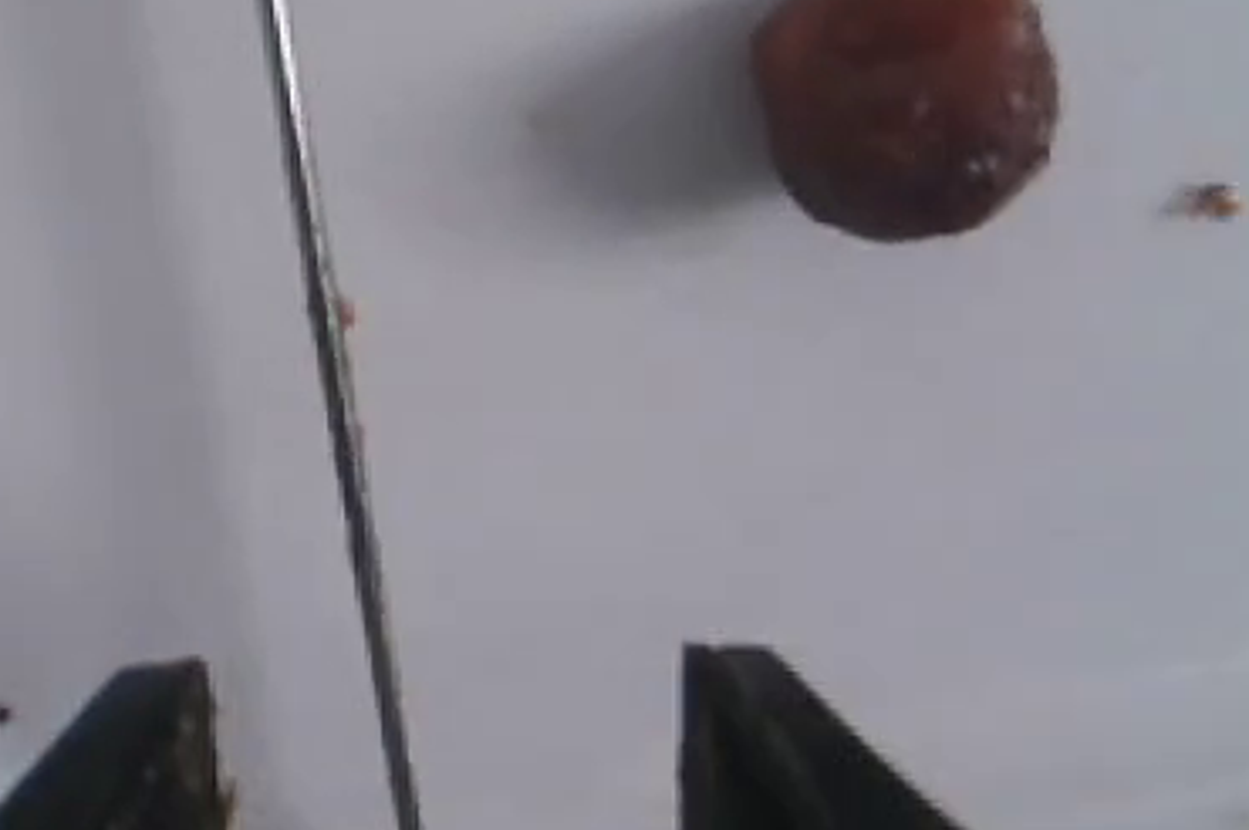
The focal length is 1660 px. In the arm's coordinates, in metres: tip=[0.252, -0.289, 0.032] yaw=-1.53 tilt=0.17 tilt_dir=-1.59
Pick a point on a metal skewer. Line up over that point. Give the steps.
Metal skewer: pixel (329, 312)
Going straight down, the gripper lands at: (373, 536)
Gap right in the image ~ -0.003 m
Gap up in the image ~ 0.022 m
Image right, in the arm's axes = (cos(yaw), sin(yaw)) = (cos(-1.53), sin(-1.53)) = (0.041, -0.999)
Image up, in the arm's axes = (-sin(yaw), cos(yaw)) = (0.999, 0.041)
Move = gap right * image right + gap up * image up = -0.003 * (0.041, -0.999) + 0.022 * (0.999, 0.041) = (0.022, 0.004) m
Goal = tip + move = (0.252, -0.289) + (0.022, 0.004) = (0.274, -0.285) m
Distance to move = sqrt(0.022**2 + 0.004**2) = 0.022 m
Already lined up (within 0.02 m)? 0.022 >= 0.02, so no
